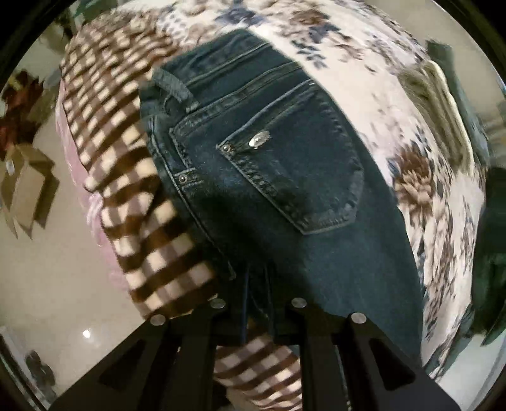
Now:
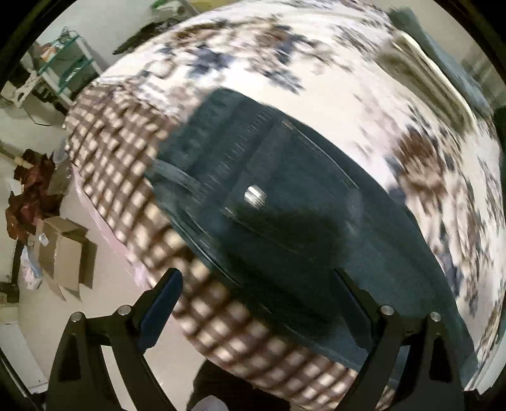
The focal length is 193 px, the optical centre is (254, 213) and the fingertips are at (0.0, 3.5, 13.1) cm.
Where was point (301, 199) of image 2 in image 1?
[306, 160]
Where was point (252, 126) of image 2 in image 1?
[275, 71]
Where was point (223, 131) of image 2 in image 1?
[241, 65]
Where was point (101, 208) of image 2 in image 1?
[75, 125]
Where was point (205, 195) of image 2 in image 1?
[201, 120]
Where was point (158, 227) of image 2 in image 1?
[132, 151]
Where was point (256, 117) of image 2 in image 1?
[281, 65]
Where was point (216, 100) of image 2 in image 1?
[243, 36]
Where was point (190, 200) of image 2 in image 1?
[182, 123]
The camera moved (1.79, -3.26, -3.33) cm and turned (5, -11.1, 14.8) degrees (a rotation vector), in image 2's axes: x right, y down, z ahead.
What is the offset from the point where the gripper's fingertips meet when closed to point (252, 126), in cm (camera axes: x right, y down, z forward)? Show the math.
Match in image 1: (275, 71)
Lens distortion: too large to triangulate
Depth by eye: about 19.3 cm
Right of the camera: about -0.2 cm
Down from the camera: about -9.3 cm
Offset = (right, down, depth) - fingertips = (-0.2, -9.3, 19.3) - (0.0, 3.5, 13.1) = (-0.2, -12.8, 6.2) cm
Between the fingers? no
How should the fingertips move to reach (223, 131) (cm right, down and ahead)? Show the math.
Match in image 1: (241, 65)
Lens distortion: too large to triangulate
Depth by eye: about 19.0 cm
Right of the camera: about -3.4 cm
Down from the camera: about -8.6 cm
Offset = (right, down, depth) - fingertips = (-3.4, -8.6, 19.0) - (0.0, 3.5, 13.1) = (-3.4, -12.1, 5.9) cm
Between the fingers? no
